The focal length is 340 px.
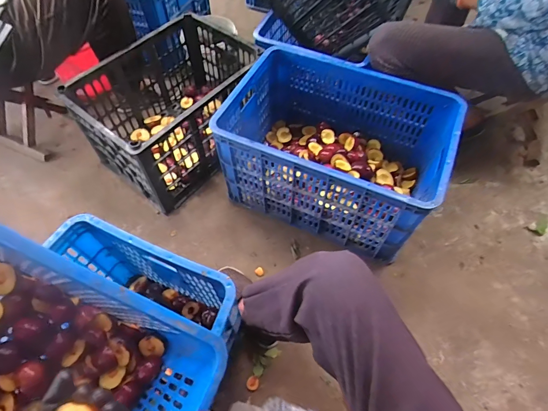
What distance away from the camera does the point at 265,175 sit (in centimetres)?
85.5

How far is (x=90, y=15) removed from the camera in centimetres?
93.5

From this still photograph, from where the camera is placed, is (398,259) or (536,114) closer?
(398,259)

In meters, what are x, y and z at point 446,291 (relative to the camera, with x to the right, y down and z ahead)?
(0.461, 0.231, 0.900)

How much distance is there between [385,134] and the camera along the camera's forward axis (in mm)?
1021

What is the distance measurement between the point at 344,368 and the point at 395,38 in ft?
2.641

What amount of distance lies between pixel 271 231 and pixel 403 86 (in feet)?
1.739

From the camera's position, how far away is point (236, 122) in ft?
2.996

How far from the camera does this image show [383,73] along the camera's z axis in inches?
34.64

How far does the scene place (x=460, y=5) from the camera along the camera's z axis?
0.962 metres

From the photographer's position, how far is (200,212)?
105.1cm

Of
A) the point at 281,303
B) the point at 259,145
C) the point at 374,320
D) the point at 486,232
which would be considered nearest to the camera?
the point at 374,320

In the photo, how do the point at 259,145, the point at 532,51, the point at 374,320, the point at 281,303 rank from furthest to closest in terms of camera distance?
the point at 532,51 > the point at 259,145 > the point at 281,303 > the point at 374,320

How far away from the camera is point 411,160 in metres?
1.025

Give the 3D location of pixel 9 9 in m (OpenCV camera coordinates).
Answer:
(-0.640, -0.475, 0.815)

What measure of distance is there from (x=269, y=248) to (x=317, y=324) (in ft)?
1.680

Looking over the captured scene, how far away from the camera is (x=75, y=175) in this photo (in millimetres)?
1094

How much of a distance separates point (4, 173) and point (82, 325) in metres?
0.824

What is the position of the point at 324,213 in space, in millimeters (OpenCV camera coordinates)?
(133, 21, 879)

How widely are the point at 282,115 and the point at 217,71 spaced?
0.916ft

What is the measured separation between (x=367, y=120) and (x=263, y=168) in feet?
1.289

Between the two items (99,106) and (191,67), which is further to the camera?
(191,67)

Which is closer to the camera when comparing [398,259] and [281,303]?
[281,303]
